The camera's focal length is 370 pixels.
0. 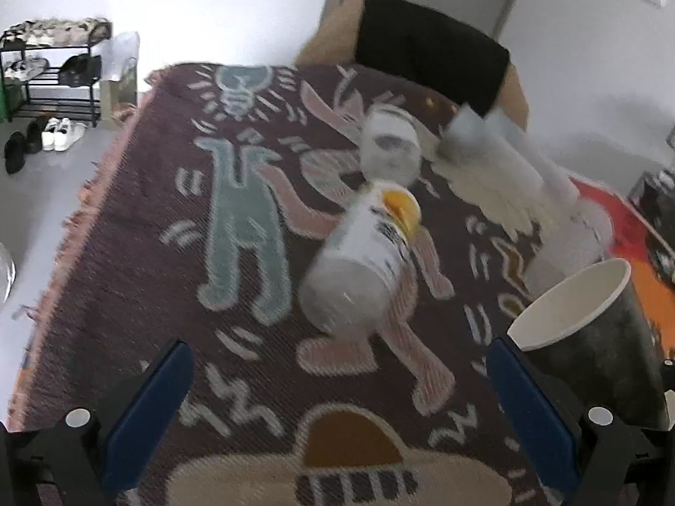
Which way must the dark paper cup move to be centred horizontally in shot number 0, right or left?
Left
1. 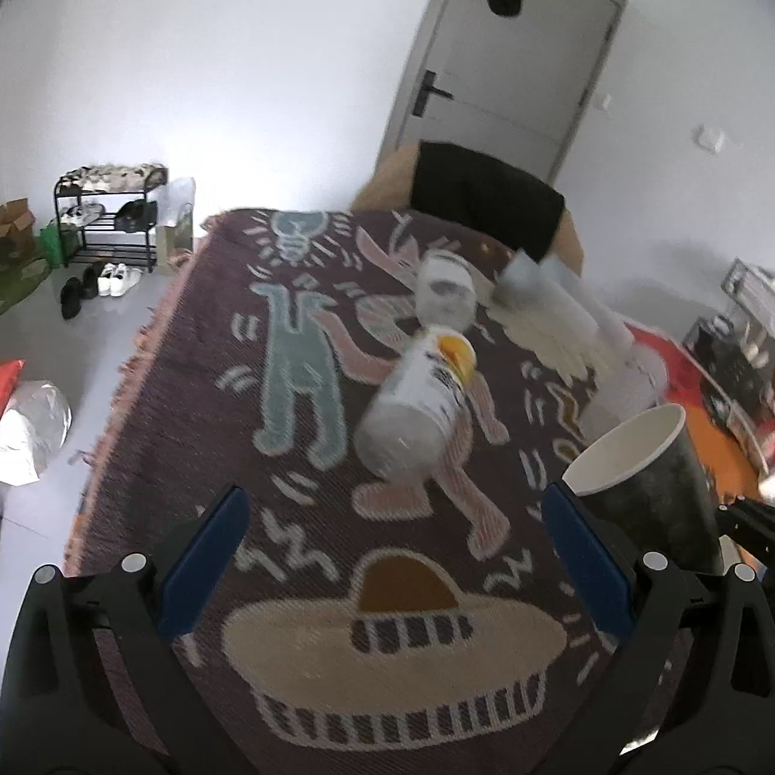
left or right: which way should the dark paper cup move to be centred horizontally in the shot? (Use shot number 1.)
Left
